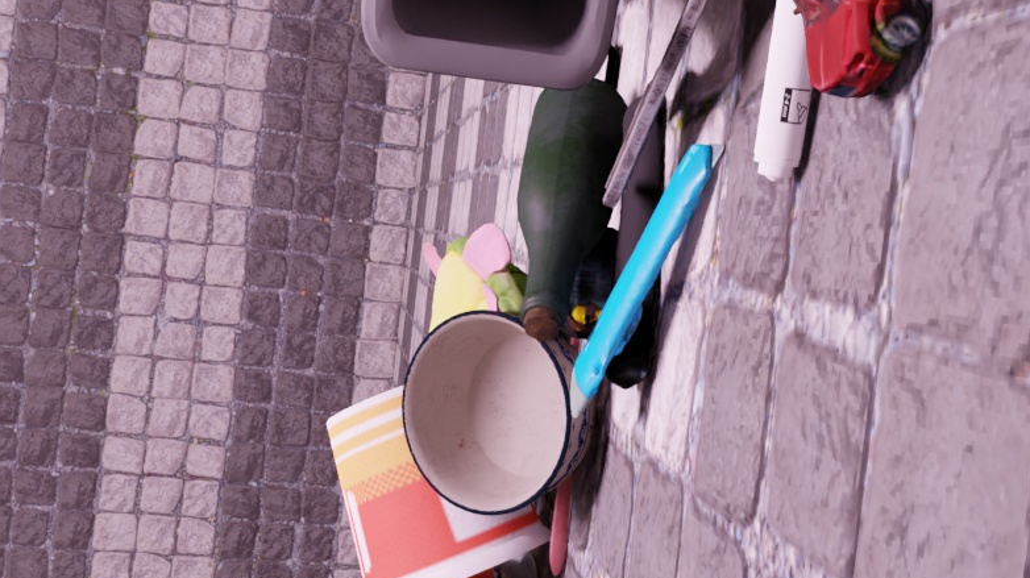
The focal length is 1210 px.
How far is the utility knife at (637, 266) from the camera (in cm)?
56.1
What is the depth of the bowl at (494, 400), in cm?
70.4
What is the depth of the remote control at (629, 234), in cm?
61.7
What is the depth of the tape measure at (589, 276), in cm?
68.4
